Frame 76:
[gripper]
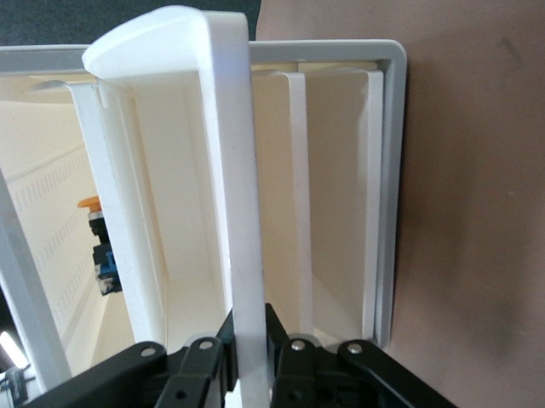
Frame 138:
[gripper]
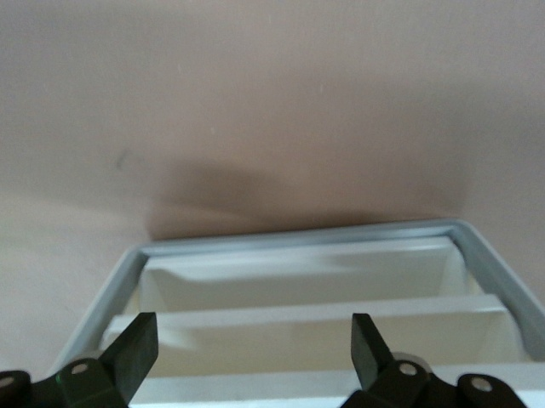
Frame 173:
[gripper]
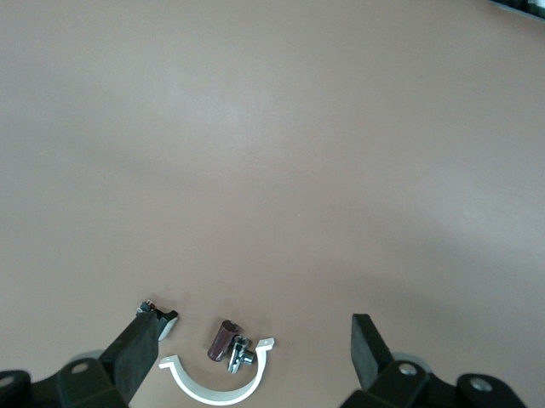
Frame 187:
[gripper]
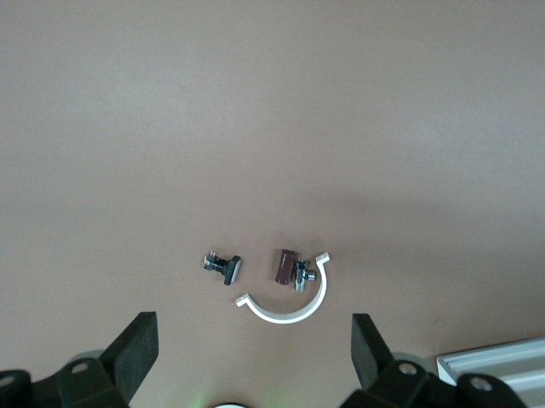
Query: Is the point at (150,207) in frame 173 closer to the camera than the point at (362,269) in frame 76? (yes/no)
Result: No
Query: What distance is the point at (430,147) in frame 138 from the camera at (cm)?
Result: 23.7 cm
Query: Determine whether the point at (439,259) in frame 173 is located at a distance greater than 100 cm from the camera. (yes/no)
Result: No
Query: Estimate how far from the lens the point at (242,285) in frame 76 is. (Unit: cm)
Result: 12.4 cm
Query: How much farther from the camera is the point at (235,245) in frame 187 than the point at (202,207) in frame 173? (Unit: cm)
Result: 10.2 cm
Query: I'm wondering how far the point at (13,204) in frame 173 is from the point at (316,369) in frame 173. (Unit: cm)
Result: 59.3 cm
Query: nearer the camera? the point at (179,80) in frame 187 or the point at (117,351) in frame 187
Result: The point at (117,351) in frame 187
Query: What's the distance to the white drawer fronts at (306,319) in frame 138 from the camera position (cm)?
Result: 20.1 cm
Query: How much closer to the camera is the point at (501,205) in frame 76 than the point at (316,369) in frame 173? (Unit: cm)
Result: 34.5 cm
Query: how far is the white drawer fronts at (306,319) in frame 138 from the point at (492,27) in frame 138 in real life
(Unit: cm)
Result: 20.7 cm
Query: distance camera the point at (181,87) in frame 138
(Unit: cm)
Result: 22.1 cm
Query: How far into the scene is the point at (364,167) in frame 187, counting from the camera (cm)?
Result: 60.5 cm
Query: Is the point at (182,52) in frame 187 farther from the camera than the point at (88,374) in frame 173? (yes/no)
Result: Yes
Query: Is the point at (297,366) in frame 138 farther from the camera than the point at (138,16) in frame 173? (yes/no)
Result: No
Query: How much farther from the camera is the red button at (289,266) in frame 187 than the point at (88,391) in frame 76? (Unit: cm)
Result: 52.3 cm
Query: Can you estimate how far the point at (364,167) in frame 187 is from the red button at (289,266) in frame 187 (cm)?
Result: 23.1 cm
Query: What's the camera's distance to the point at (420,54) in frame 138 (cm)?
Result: 20.5 cm
